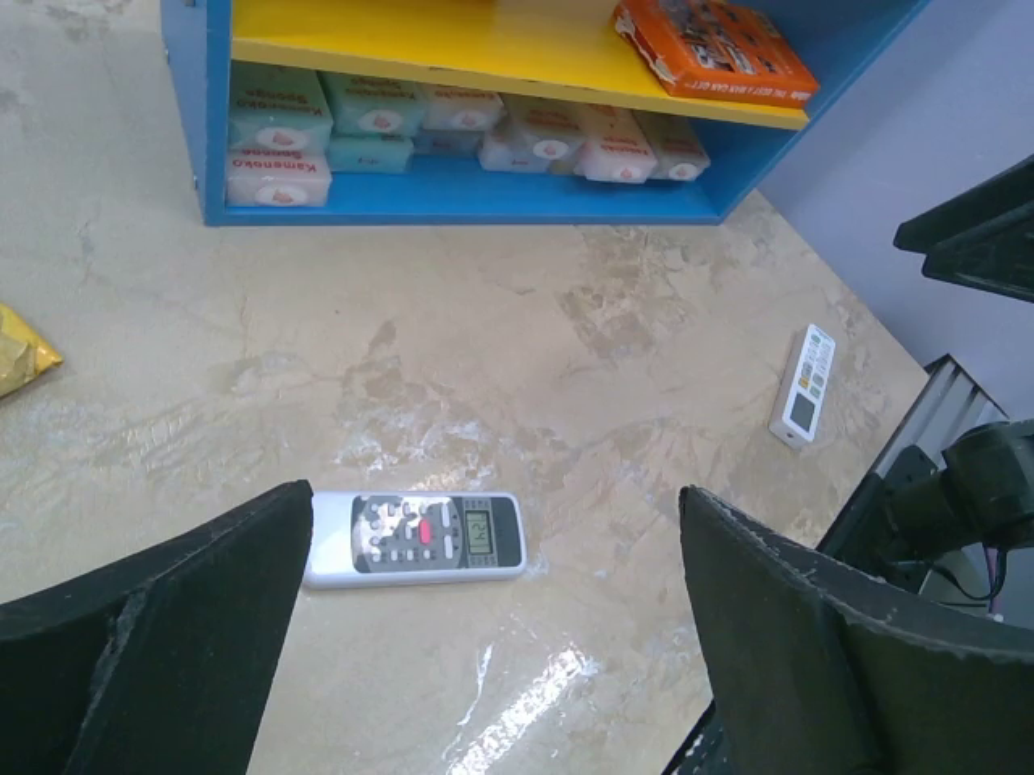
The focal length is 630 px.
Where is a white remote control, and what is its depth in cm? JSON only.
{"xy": [375, 540], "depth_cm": 35.4}
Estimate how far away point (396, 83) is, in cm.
46.7
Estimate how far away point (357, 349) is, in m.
0.43
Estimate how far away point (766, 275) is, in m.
0.68
